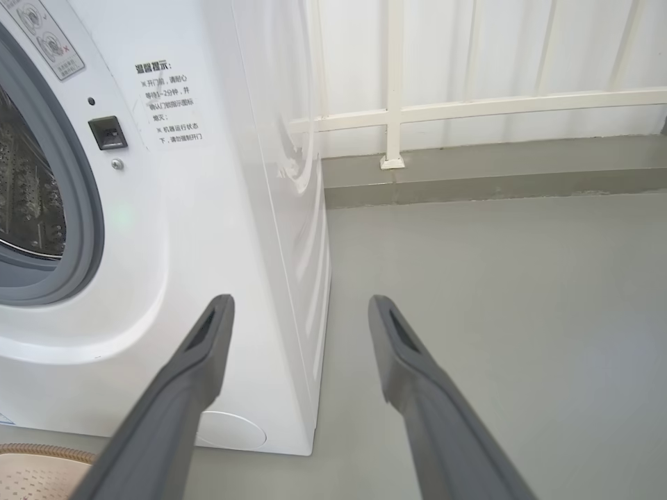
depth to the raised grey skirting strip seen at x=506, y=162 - 99.9 cm
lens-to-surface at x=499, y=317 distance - 64.0 cm
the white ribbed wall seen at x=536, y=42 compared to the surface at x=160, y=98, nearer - the surface at x=160, y=98
